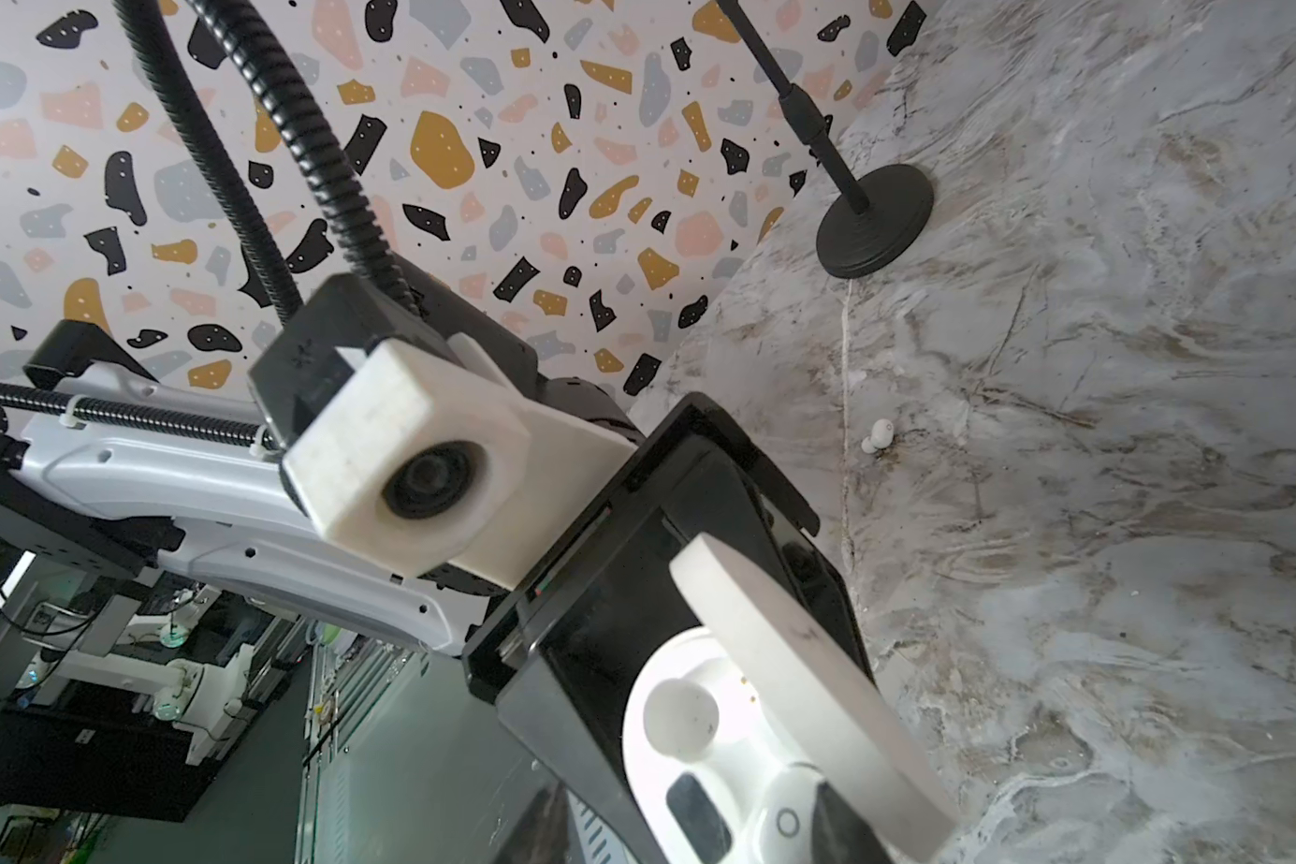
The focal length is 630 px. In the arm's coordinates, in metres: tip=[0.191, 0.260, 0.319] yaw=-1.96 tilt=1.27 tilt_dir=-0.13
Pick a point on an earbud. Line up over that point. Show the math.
Earbud: at (775, 836)
Going straight down, the gripper lands at: (771, 845)
Gap right in the picture: about 0.001 m
Gap up in the picture: about 0.000 m
Picture right, in the arm's axes = (cos(yaw), sin(yaw)) = (cos(-1.96), sin(-1.96)) = (-0.379, -0.925)
Picture up, in the arm's axes = (-sin(yaw), cos(yaw)) = (0.925, -0.379)
Move = gap right * picture right + gap up * picture up = 0.001 * (-0.379, -0.925) + 0.000 * (0.925, -0.379) = (0.000, -0.001) m
Goal = tip + move = (0.191, 0.260) + (0.000, -0.001) = (0.191, 0.259) m
Length of the move = sqrt(0.000^2 + (-0.001)^2) = 0.001 m
Lined up already (within 0.02 m)? 0.001 < 0.02, so yes
